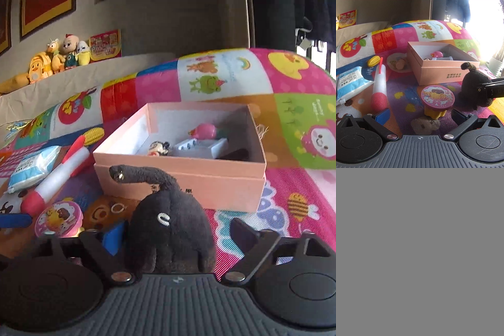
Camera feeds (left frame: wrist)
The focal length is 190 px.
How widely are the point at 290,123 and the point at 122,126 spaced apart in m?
0.322

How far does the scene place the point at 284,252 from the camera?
7.1 cm

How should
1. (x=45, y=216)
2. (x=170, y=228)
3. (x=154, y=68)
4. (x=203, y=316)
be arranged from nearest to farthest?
(x=203, y=316) → (x=170, y=228) → (x=45, y=216) → (x=154, y=68)

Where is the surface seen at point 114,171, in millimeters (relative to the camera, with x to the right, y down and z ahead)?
(-42, 2, 145)

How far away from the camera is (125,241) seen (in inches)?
4.51

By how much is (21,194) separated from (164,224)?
0.311 meters

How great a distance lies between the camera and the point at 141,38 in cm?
102.8

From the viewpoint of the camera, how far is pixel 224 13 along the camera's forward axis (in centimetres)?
60.1

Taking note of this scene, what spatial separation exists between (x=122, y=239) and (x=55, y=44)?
1.638 meters

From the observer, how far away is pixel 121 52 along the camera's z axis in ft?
3.569

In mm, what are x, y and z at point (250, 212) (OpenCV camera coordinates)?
(93, 50, 202)

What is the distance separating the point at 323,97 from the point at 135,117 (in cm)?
41.9

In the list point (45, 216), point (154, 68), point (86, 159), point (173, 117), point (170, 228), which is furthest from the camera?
point (154, 68)

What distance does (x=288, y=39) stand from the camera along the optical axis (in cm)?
64.7

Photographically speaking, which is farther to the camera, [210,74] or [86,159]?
[210,74]

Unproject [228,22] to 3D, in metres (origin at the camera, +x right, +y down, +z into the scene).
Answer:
(0.226, -0.579, 0.571)

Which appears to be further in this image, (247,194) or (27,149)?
(27,149)

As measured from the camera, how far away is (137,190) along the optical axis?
226mm

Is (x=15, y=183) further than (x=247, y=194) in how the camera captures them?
Yes

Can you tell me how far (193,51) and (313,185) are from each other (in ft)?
3.553

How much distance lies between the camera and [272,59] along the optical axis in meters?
0.366

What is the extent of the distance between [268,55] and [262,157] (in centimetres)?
37.3

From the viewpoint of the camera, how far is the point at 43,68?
1.132m
